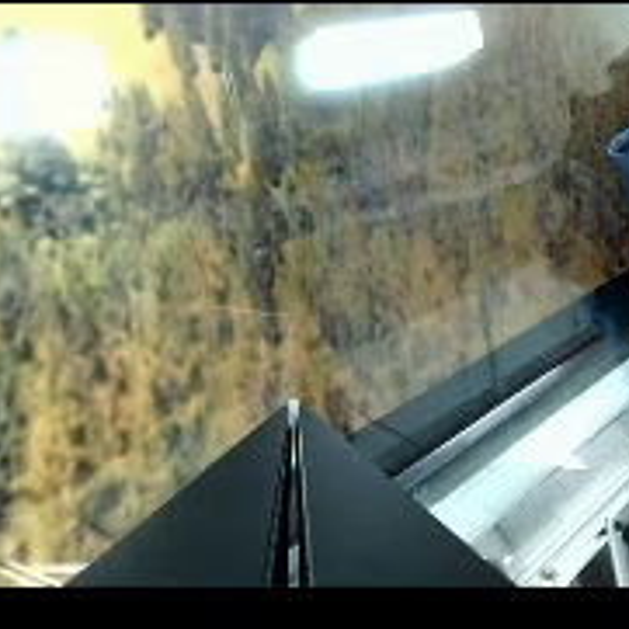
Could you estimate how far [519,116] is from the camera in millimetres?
648

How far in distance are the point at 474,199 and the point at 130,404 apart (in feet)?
1.034

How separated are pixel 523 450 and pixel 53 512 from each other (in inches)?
14.66

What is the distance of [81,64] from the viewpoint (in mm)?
391

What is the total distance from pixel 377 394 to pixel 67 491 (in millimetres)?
218

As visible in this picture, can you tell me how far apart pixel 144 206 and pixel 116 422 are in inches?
4.22

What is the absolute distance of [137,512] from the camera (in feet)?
1.347

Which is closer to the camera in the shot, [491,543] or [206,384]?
[206,384]

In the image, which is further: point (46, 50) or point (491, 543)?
point (491, 543)

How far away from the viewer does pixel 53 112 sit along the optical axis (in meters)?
0.380

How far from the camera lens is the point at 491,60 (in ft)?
2.044

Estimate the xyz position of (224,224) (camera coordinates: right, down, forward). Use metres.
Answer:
(-0.049, -0.049, 0.448)

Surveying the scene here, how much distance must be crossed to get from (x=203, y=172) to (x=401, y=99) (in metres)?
0.175

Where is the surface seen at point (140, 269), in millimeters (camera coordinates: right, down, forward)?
(-86, -22, 412)

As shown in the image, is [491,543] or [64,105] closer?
[64,105]

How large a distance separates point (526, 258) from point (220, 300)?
0.306m

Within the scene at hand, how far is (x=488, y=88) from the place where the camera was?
619 millimetres

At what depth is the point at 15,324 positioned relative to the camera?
1.203 ft

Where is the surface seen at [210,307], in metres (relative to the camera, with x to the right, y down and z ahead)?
(-0.055, -0.004, 0.442)

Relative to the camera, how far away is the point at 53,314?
0.379 meters

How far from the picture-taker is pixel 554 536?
652mm
